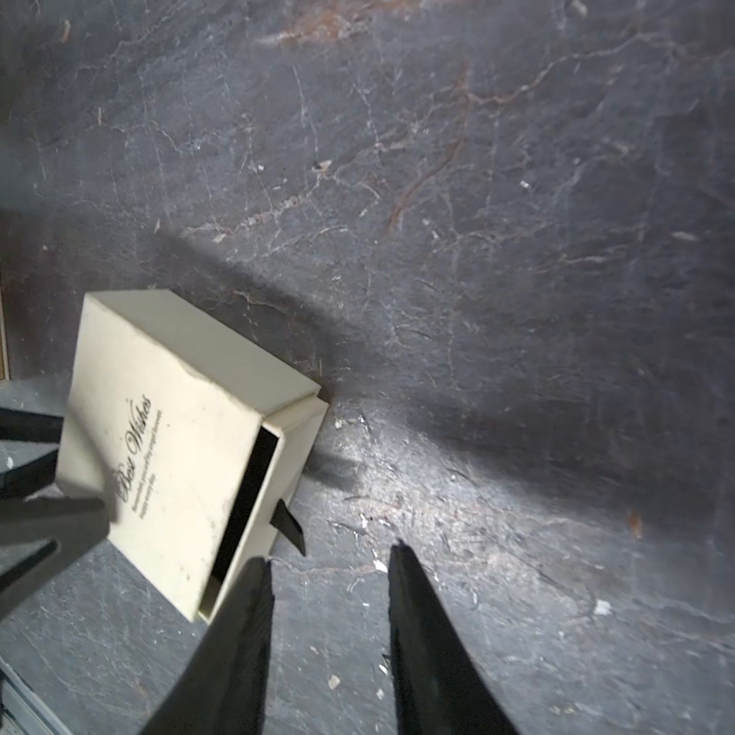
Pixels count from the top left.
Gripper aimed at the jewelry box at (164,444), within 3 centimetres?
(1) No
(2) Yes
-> (1) No
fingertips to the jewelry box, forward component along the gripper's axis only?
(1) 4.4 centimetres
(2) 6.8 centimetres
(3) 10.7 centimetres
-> (1) 4.4 centimetres
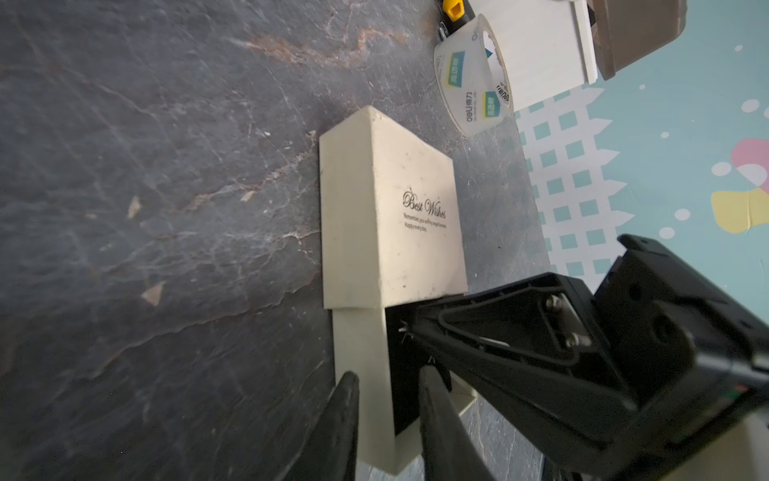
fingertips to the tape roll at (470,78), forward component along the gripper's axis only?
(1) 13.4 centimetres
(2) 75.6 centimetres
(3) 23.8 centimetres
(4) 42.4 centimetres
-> (3) 23.8 centimetres
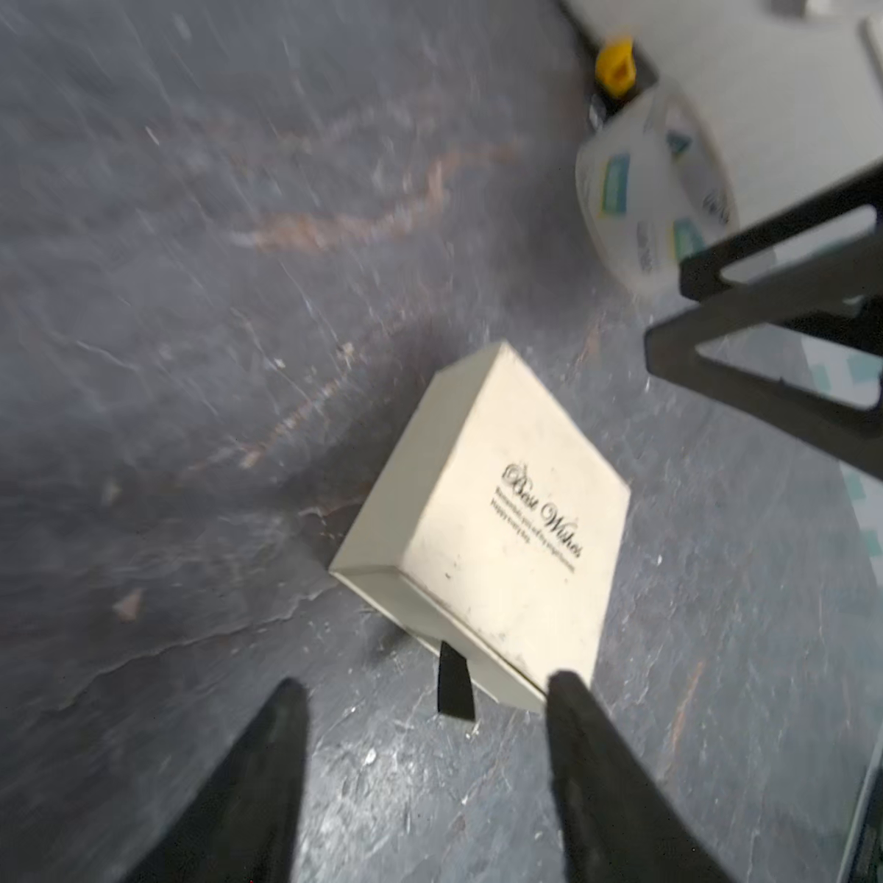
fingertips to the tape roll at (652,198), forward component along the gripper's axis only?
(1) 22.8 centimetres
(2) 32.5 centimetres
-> (1) 22.8 centimetres
